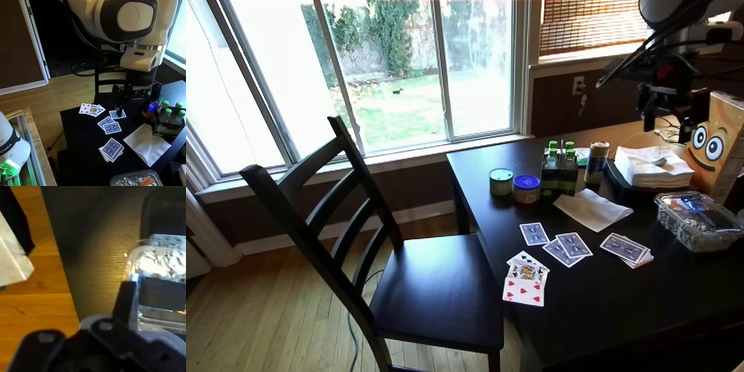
Query: What's the as-the-crow-flies distance from pixel (174, 263) to pixel (89, 193) in metres?
Result: 0.151 meters
Query: Does pixel (3, 346) lie farther from the camera than pixel (89, 193)? Yes or no?
Result: Yes
Query: Work out how far pixel (175, 288) is from the camera's viewpoint. Report lengths in metres.
Result: 0.430 meters
Query: Range to pixel (177, 258) in metres?
Result: 0.409 meters
Query: Give the depth of pixel (181, 225) relative to the camera. Report lengths in metres.
Result: 0.446 meters
